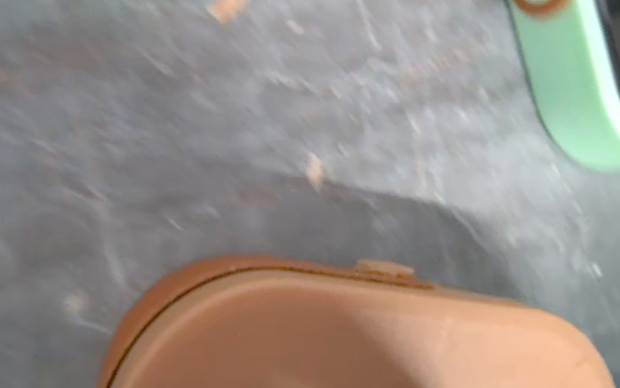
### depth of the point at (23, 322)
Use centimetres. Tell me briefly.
8.5 centimetres, roughly.

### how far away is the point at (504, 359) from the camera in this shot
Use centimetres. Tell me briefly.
That's 9.9 centimetres.

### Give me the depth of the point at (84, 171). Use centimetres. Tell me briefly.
Maybe 8.9 centimetres.

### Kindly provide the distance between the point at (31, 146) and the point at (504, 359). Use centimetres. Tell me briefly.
Around 9.5 centimetres, point to point.

